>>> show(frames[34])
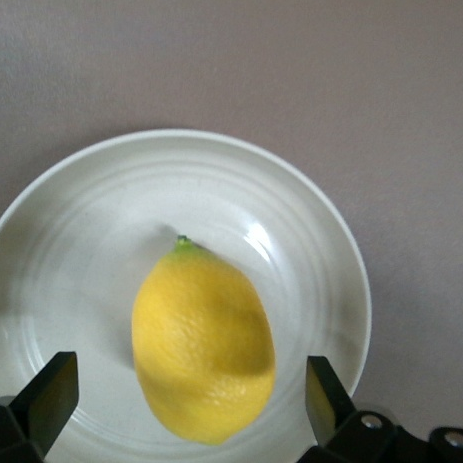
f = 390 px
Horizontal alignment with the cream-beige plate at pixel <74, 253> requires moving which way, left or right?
left
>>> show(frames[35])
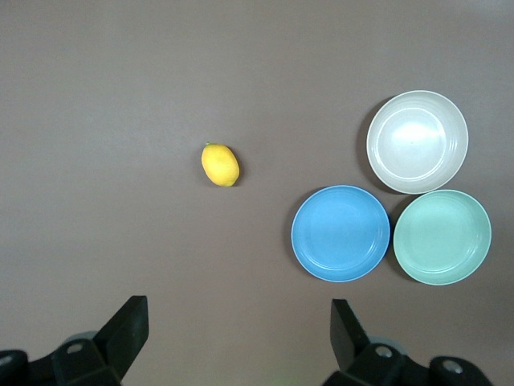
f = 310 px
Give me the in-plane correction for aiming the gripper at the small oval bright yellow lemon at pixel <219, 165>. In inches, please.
2.5 to the left / 3.3 up
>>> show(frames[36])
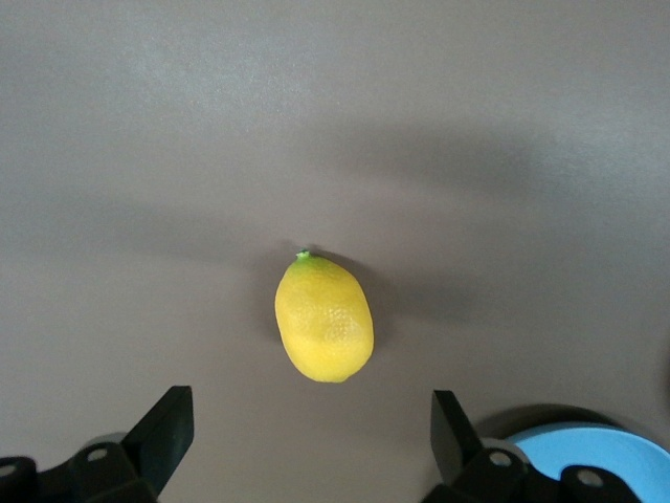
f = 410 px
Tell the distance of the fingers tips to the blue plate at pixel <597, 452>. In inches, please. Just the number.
11.8
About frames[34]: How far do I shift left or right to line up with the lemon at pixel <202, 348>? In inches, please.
0.2 to the right
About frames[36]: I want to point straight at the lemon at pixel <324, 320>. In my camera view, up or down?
up
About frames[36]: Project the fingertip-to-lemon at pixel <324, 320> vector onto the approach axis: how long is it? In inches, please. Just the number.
3.4
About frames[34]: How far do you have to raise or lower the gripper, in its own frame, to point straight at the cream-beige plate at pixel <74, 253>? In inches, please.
1.8 up
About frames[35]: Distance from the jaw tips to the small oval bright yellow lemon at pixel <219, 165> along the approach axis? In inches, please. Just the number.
16.3
